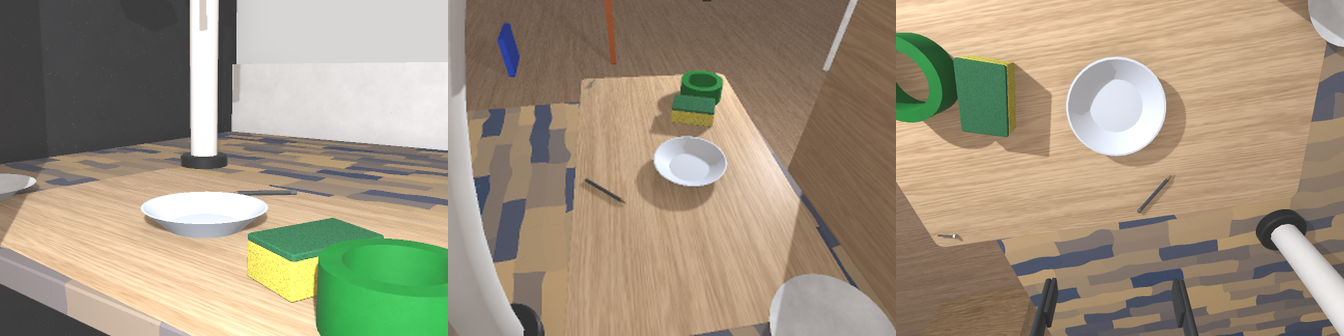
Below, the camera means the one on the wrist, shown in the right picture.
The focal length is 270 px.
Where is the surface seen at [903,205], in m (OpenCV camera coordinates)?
(-1.248, 0.216, 1.528)

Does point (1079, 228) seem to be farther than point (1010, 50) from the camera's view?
Yes

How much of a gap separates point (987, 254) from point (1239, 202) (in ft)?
5.602

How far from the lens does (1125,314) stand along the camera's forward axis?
25.29 inches

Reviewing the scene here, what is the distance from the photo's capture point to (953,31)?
1.151 ft

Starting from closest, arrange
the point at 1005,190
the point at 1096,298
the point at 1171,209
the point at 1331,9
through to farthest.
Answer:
the point at 1331,9 → the point at 1005,190 → the point at 1171,209 → the point at 1096,298

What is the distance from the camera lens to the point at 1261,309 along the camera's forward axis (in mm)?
653

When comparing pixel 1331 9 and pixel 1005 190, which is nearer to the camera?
pixel 1331 9

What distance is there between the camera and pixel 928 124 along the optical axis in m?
0.408

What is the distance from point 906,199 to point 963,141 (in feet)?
4.828

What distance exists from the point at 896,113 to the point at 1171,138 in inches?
15.30

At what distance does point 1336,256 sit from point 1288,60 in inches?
17.94

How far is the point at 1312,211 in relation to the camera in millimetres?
514

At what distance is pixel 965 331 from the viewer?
164.8cm

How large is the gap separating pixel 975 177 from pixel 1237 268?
1.834ft

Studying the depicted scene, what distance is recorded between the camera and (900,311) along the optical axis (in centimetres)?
195.8

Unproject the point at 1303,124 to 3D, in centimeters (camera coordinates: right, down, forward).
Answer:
(29.6, -7.1, 42.9)

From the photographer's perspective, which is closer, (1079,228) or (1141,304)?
(1079,228)

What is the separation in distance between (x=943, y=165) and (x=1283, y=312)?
32.31 inches

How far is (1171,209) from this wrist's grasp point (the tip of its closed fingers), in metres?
0.384

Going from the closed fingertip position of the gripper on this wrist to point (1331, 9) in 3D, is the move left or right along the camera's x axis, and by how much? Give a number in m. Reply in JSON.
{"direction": "right", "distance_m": 0.281}

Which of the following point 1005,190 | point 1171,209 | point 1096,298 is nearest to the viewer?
point 1005,190

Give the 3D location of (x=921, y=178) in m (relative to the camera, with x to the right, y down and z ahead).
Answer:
(-0.338, 0.018, 0.450)

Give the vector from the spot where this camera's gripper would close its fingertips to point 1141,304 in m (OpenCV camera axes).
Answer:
(0.053, 0.267, 0.498)

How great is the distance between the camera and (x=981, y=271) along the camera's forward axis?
1.795m

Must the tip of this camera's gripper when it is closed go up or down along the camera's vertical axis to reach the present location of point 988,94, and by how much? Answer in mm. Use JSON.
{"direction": "up", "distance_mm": 154}

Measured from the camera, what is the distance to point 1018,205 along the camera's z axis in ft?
1.584
